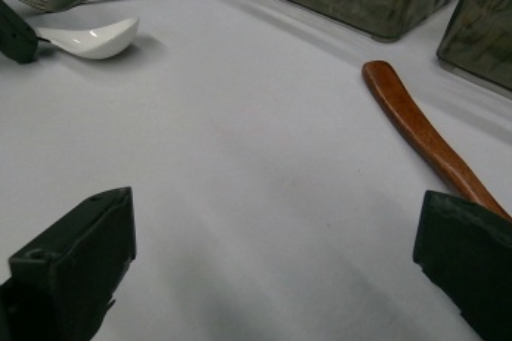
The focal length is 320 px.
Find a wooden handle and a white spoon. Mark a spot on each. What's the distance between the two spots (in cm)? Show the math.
Wooden handle: pixel (388, 90), depth: about 16.5 cm
White spoon: pixel (98, 43), depth: about 21.4 cm
Difference across the image: about 17.8 cm
Depth difference = 21.4 - 16.5 = 4.9 cm
Total distance = sqrt(difference across the image^2 + depth difference^2) = sqrt(17.8^2 + 4.9^2) = 18.5 cm
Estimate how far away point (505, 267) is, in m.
0.062
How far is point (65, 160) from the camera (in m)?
0.169
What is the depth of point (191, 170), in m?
0.155
